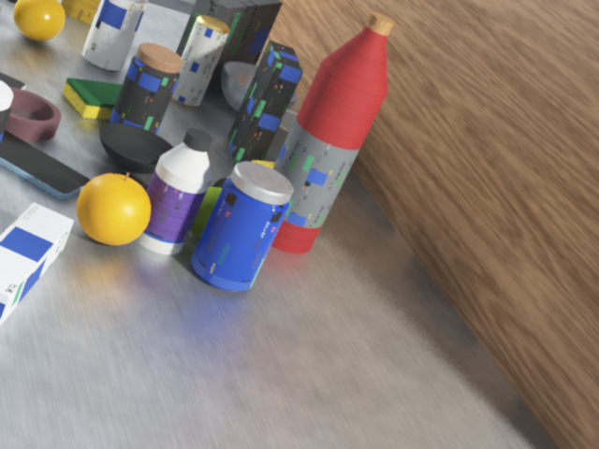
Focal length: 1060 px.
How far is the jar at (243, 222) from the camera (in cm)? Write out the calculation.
True span ≈ 14.5 cm
Opposite edges: (215, 286), (268, 167)
Apparent span = sqrt((268 - 215)^2 + (286 - 167)^2) = 130 px
Depth = focal length * true span / apparent span = 1060 * 14.5 / 130 = 118.2 cm
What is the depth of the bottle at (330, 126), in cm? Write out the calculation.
True span ≈ 31.6 cm
Opposite edges: (272, 246), (384, 16)
Apparent span = sqrt((384 - 272)^2 + (246 - 16)^2) = 256 px
Depth = focal length * true span / apparent span = 1060 * 31.6 / 256 = 130.8 cm
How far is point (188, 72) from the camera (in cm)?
159.7
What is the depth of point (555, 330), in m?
1.231
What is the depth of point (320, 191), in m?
1.301
